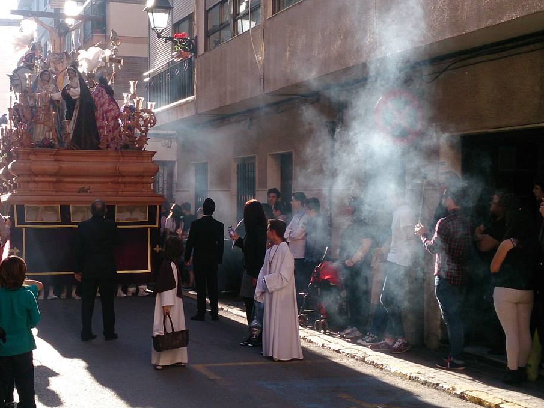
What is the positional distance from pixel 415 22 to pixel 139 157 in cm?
653

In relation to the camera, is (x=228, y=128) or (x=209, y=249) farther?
(x=228, y=128)

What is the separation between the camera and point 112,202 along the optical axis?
44.6ft

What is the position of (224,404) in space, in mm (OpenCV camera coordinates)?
(-423, 1772, 6942)

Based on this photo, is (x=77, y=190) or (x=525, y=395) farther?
(x=77, y=190)

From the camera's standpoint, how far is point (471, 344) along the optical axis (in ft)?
31.9

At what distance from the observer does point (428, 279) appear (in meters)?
10.1

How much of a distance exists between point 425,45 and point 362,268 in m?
2.99

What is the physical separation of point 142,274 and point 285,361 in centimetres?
559

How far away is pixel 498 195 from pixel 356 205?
7.69 ft

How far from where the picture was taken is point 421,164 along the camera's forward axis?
33.9 feet

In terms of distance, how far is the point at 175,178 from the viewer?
78.9 feet

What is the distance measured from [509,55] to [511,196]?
1.61 m

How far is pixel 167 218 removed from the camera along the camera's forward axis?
16.8 metres

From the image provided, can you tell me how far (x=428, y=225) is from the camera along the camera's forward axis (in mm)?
10094

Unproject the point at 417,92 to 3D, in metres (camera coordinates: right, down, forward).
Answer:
(1.90, -1.46, 10.43)

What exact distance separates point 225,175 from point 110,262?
796 centimetres

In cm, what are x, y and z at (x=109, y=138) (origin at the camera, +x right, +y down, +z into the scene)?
(-301, -121, 1423)

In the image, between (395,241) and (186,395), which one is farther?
(395,241)

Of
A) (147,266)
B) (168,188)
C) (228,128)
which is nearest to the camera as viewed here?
(147,266)

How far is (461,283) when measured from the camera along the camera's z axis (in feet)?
28.1

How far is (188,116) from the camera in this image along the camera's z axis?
17.9 m

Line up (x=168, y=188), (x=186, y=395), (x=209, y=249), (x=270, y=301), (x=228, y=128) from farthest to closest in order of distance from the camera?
(x=168, y=188) > (x=228, y=128) > (x=209, y=249) > (x=270, y=301) > (x=186, y=395)
